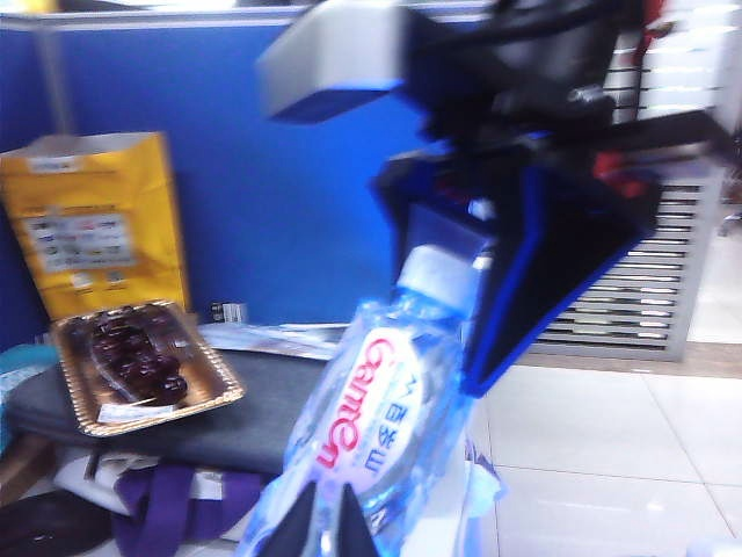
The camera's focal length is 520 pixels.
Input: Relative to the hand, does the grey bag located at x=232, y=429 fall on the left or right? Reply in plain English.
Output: With the gripper as reference, the grey bag located at x=232, y=429 sits to the left.
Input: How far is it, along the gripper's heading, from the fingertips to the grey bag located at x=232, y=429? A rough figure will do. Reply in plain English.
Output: Looking down the gripper's axis, the fingertips are behind the grey bag located at x=232, y=429 by 30 cm.
